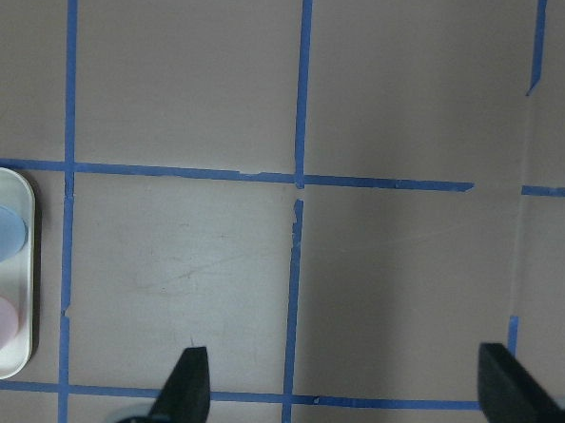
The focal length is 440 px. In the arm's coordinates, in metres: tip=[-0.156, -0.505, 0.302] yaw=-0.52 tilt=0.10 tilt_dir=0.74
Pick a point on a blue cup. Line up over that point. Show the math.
Blue cup: at (13, 232)
Where the gripper would land: (312, 246)
Error right in the picture: about -0.300 m
Error up in the picture: about 0.025 m
Picture right, in the arm's axes = (cos(yaw), sin(yaw)) = (cos(-0.52), sin(-0.52)) = (0.868, -0.497)
Picture up, in the arm's axes = (-sin(yaw), cos(yaw)) = (0.497, 0.868)
Move = error right * picture right + error up * picture up = -0.300 * (0.868, -0.497) + 0.025 * (0.497, 0.868) = (-0.248, 0.171) m
Goal = tip + move = (-0.156, -0.505) + (-0.248, 0.171) = (-0.404, -0.334) m
Length of the move = sqrt((-0.248)^2 + 0.171^2) = 0.301 m
Already lined up (within 0.02 m)? 0.301 >= 0.02, so no
